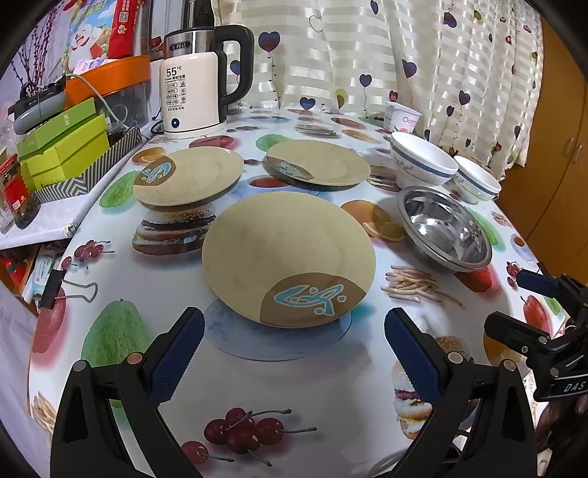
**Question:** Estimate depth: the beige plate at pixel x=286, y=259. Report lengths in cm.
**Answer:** Roughly 19.4 centimetres.

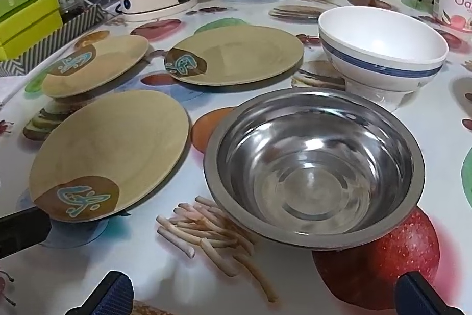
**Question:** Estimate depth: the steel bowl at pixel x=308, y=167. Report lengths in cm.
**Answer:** Roughly 21.6 centimetres.

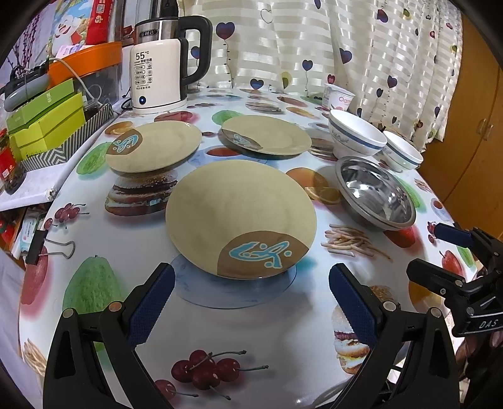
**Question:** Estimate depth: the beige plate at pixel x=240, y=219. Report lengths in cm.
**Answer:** Roughly 19.0 centimetres.

